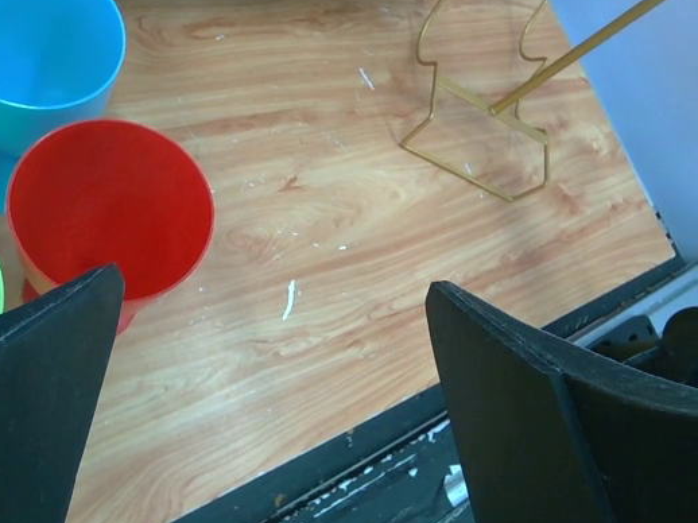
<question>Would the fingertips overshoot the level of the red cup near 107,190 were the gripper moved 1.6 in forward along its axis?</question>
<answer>no</answer>
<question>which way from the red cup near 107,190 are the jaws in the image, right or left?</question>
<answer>right</answer>
